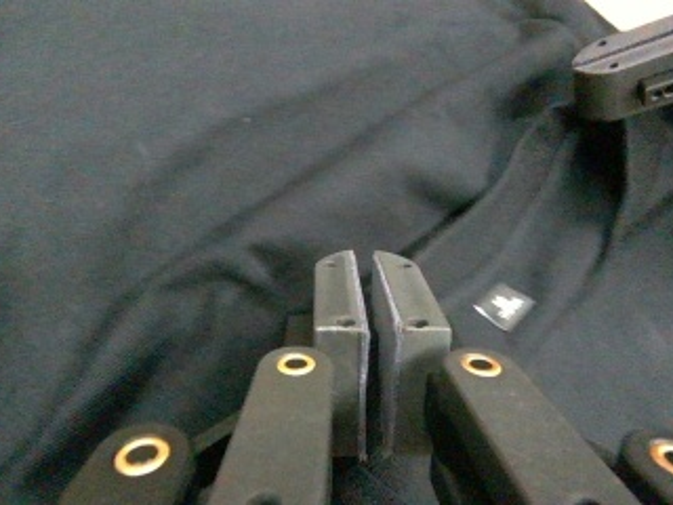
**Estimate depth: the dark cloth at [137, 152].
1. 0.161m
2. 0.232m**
1. 0.161m

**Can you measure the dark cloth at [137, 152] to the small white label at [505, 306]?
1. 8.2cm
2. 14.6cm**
2. 14.6cm

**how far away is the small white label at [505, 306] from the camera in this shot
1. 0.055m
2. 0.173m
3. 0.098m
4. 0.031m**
2. 0.173m

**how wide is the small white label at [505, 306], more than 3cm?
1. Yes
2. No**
2. No

